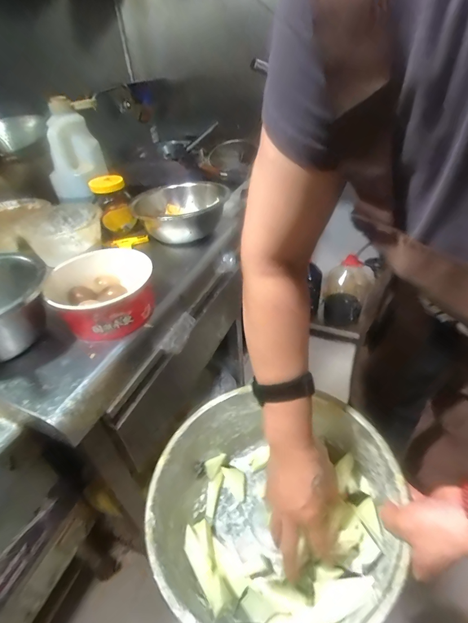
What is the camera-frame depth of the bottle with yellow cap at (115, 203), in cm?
71.2
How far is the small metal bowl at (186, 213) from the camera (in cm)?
72.3
